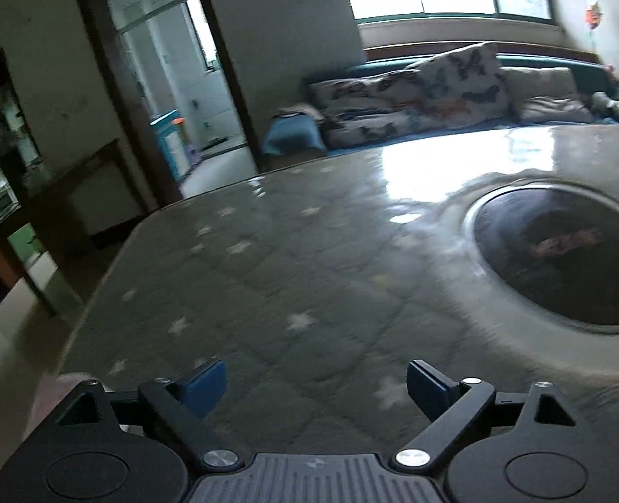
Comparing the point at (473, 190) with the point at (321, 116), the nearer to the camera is the point at (473, 190).
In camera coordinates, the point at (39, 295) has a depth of 1.67 meters.
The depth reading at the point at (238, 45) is 1.68 meters.
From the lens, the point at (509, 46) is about 1.74 meters away.
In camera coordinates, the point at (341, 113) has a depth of 1.63 meters.
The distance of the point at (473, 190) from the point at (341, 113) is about 1.42 meters.
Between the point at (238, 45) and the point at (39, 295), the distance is 2.07 meters.
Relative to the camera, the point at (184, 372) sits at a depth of 0.25 meters.
